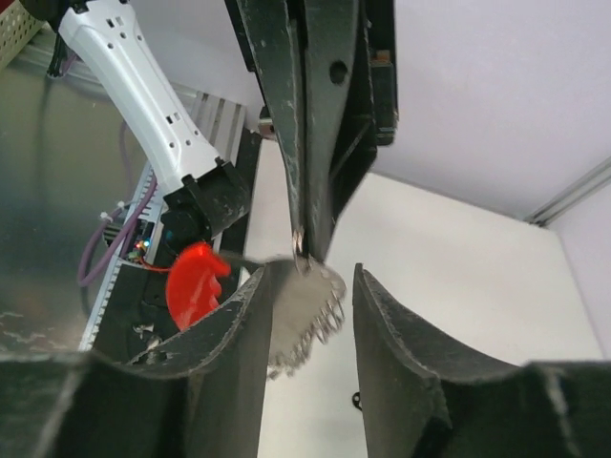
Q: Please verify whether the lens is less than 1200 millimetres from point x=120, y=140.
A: yes
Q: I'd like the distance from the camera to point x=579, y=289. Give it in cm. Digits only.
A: 84.1
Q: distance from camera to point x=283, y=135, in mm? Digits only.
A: 178
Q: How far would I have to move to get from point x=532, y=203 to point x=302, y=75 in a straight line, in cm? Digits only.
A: 93.0
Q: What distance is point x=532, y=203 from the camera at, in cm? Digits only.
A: 94.0
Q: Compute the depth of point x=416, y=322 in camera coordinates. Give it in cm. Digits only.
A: 9.4
